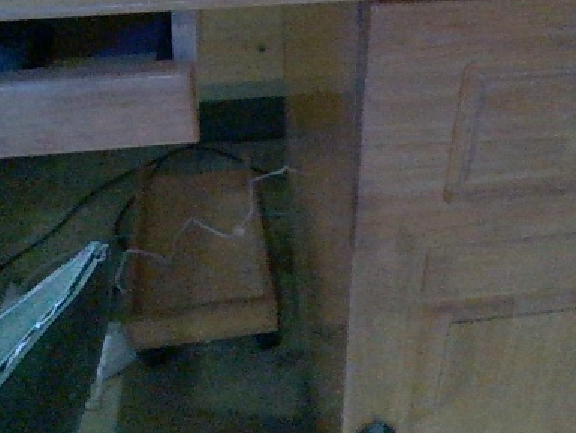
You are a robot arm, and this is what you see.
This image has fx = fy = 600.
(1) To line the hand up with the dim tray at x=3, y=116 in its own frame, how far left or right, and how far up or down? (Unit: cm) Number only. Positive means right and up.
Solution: (-17.8, -9.1)
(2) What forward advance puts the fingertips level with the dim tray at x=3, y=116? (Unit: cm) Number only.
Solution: 22.0
